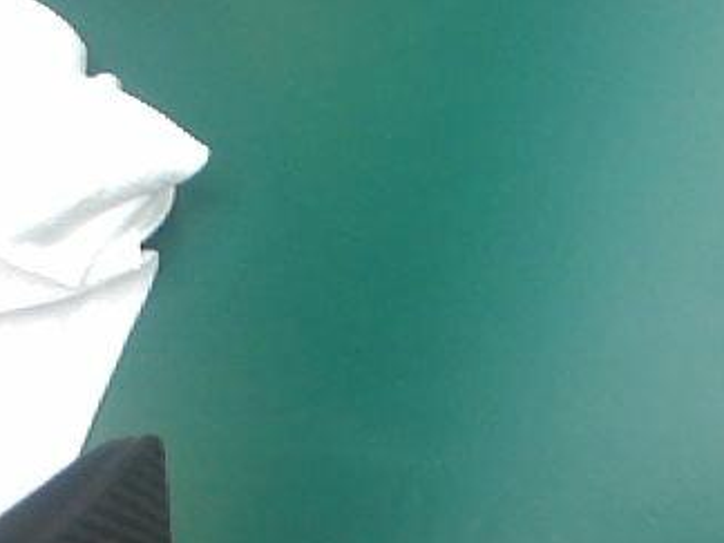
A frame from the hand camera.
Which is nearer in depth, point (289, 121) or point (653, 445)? point (653, 445)
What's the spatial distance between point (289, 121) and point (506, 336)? about 11.9 centimeters
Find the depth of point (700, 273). about 35.6 centimeters
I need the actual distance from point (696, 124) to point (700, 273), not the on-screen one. about 5.4 centimeters
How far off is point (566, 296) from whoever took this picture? about 36.8 centimeters
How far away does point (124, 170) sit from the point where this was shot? about 38.2 centimeters
